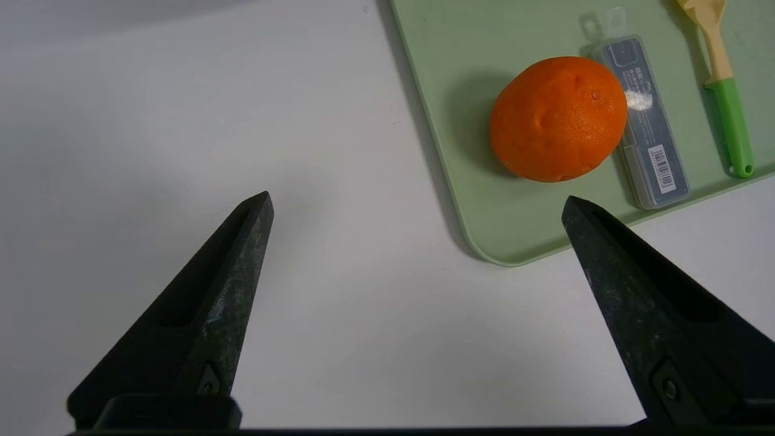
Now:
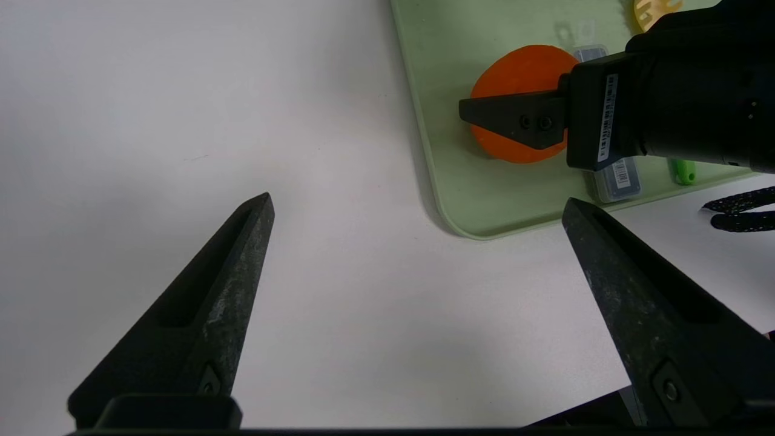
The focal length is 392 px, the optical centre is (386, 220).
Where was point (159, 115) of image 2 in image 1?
[174, 170]
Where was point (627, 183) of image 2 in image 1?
[672, 186]
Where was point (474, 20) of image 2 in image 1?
[488, 26]
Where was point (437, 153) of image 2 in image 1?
[458, 177]
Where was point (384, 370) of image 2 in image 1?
[419, 405]
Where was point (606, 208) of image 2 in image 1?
[649, 215]
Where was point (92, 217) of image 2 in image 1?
[122, 278]
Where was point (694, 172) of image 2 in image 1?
[751, 163]
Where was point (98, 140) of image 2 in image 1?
[119, 202]
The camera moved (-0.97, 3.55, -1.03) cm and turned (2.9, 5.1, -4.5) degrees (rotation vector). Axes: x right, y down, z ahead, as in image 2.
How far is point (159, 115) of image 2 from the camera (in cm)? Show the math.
Same point in image 1: (174, 170)
Lens distortion: small
Corrected for the turn = (174, 170) rotated by (-2.9, -5.1, 4.5) degrees = (132, 169)
Shift in y = 169 - 115 = 54 px
Pixels from centre = 169 - 220 = -51 px
Depth = (focal length · move down - pixels from centre · move ahead) / shift = (392 · 3.55 - (-51) · (-1.03)) / 54 = (1391.6 - 52.53) / 54 = 1339.07 / 54 = 24.8 cm
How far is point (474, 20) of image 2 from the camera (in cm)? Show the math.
Same point in image 1: (488, 26)
Lens distortion: small
Corrected for the turn = (488, 26) rotated by (-2.9, -5.1, 4.5) degrees = (463, 61)
Shift in y = 61 - 20 = 41 px
Pixels from centre = 61 - 220 = -159 px
Depth = (focal length · move down - pixels from centre · move ahead) / shift = (392 · 3.55 - (-159) · (-1.03)) / 41 = (1391.6 - 163.77) / 41 = 1227.83 / 41 = 29.9 cm
